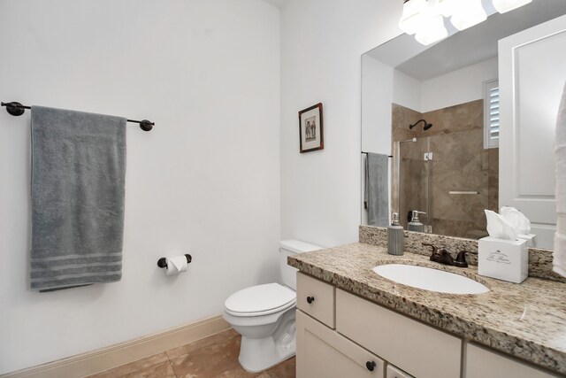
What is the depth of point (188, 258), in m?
1.614
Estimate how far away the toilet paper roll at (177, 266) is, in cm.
159.1
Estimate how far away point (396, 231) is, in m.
1.156
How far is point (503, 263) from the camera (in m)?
0.813
